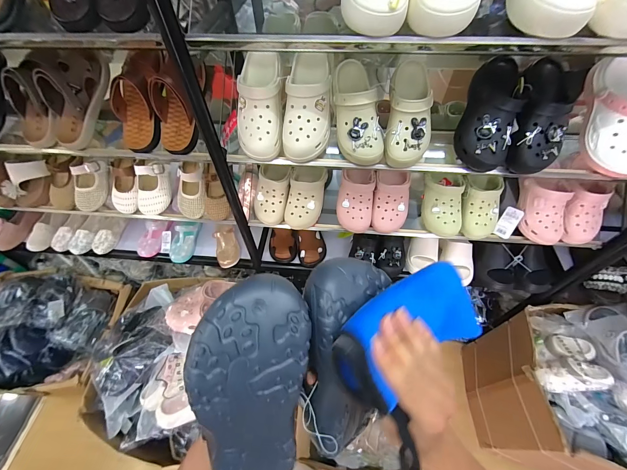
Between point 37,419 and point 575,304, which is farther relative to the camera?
point 37,419

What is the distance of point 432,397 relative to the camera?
252mm

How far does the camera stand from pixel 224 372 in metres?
0.225

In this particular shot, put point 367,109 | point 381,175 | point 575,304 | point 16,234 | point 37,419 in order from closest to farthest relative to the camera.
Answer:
point 367,109 → point 381,175 → point 575,304 → point 16,234 → point 37,419

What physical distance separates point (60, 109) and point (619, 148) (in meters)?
1.292

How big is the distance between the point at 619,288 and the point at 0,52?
1976mm

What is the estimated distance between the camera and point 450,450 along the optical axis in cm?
30.2

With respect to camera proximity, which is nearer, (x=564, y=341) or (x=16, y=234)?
(x=564, y=341)

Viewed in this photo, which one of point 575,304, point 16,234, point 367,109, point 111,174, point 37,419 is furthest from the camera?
point 37,419

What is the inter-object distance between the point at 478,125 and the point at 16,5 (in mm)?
927

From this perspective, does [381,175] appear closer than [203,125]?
No

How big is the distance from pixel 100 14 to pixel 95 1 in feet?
0.086

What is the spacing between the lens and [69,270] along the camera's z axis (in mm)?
1320

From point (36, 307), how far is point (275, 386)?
4.366ft

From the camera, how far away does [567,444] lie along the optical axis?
2.764 ft

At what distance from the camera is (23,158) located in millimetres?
966

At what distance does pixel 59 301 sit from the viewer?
1111mm

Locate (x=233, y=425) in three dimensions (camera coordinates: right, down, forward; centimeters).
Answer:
(-7.1, 16.8, 25.0)

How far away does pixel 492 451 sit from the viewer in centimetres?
127.3

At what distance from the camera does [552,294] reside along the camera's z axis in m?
1.079

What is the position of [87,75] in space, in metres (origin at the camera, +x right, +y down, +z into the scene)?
(-0.564, -0.400, 0.703)

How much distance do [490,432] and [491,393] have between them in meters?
0.166

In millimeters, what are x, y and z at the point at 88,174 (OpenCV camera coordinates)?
(-768, -207, 963)
